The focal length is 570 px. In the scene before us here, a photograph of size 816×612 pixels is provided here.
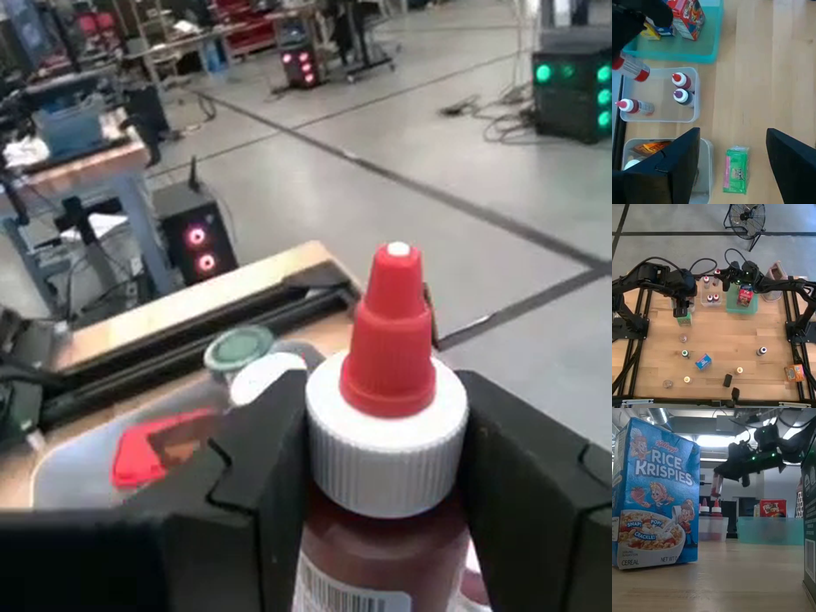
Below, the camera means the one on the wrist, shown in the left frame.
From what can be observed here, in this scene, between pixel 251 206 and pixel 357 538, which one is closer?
pixel 357 538

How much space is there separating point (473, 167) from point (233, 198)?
5.075 ft

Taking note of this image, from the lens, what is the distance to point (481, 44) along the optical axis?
5736mm

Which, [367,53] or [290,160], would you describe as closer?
[290,160]

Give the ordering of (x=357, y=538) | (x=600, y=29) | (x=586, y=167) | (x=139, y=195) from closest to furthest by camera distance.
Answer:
(x=357, y=538), (x=139, y=195), (x=586, y=167), (x=600, y=29)

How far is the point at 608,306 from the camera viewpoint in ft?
5.999

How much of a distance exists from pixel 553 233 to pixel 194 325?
6.910 ft

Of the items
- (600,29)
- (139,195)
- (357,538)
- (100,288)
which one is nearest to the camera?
(357,538)

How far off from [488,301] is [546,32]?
222.8 centimetres

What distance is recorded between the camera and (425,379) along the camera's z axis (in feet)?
0.283

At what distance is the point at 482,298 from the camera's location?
2.055 meters

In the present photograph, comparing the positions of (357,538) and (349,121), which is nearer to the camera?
(357,538)

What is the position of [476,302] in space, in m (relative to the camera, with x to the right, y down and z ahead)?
(0.619, -0.014, 2.044)

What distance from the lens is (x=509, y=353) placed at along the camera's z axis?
1756 mm

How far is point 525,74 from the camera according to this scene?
14.824ft

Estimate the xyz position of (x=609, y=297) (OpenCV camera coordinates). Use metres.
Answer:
(1.020, -0.030, 1.863)

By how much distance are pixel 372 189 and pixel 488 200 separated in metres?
0.741

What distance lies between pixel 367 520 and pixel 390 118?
479.3 cm

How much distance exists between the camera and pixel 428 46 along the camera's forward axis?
6329 mm

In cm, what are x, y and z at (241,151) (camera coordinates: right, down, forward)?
(-54.2, -130.5, 482.3)

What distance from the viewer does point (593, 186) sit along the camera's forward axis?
260.7cm

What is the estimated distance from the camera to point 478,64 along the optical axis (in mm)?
5232

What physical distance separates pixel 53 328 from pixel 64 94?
2.202m
